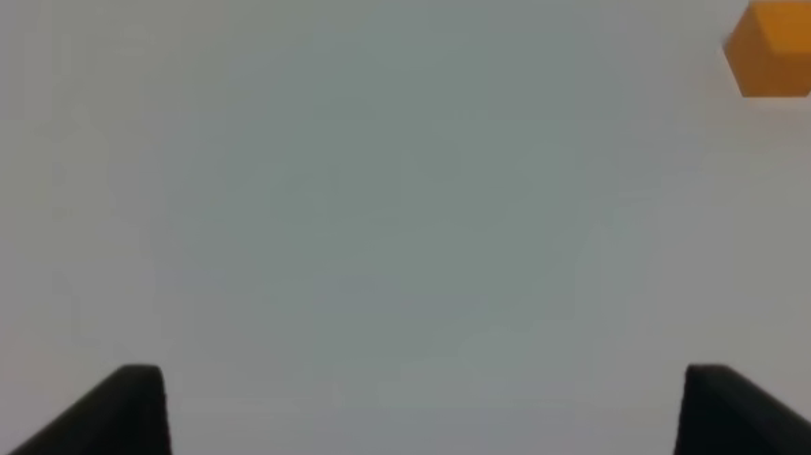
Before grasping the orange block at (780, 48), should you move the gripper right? Yes
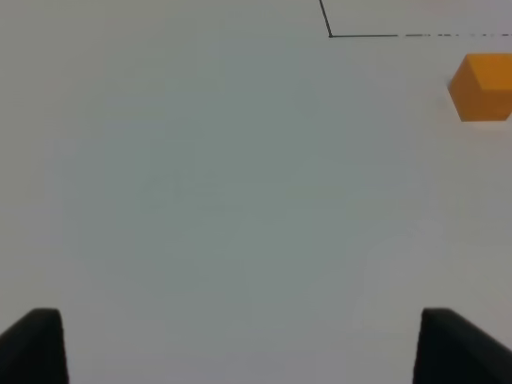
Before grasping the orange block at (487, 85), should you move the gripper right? Yes
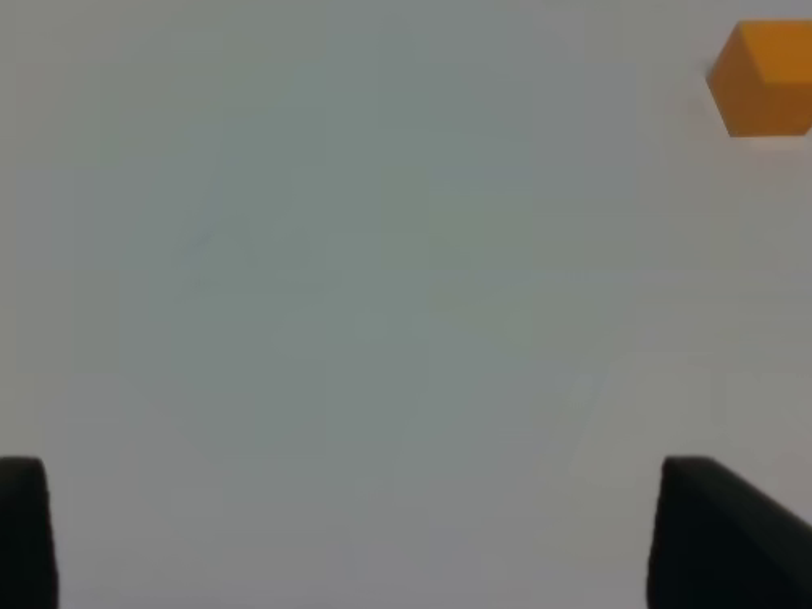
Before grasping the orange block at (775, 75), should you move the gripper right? Yes
